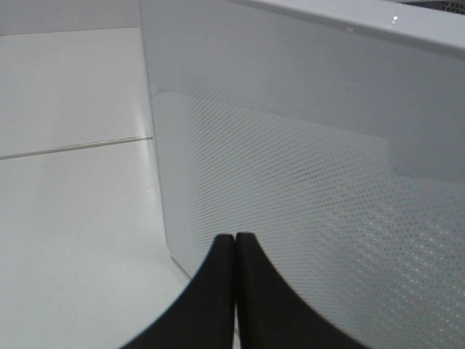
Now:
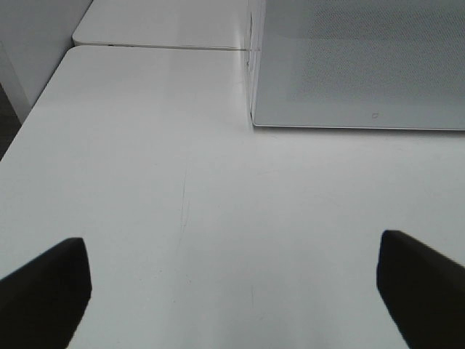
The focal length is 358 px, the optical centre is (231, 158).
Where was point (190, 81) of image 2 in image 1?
[78, 198]
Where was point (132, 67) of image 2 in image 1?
out of view
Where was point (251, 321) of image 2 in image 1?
out of view
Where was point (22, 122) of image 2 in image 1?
out of view
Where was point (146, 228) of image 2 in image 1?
out of view
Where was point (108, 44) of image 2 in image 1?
out of view
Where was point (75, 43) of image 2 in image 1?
out of view
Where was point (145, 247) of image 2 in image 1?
out of view
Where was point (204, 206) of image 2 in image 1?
out of view
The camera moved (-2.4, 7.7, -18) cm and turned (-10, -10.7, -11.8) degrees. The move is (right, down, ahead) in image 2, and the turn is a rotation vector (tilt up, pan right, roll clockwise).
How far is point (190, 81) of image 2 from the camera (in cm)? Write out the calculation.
Same point in image 1: (78, 198)
Lens distortion: small
With the camera's turn undone = (78, 198) rotated by (10, 10.7, 11.8) degrees = (153, 111)
Shift in x = 153 − 190 = -37 px
Pixels from centre = 153 − 231 = -78 px
Depth = (focal length × move right − pixels from centre × move ahead) ÷ shift = (358 × (-2.4) − (-78) × (-18)) ÷ (-37) = (-859.2 − 1404) ÷ (-37) = -2263.2 ÷ (-37) = 61.2 cm
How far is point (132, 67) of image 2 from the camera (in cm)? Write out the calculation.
Same point in image 1: out of view, so can't triangulate
Depth by eye ≈ 64.8 cm
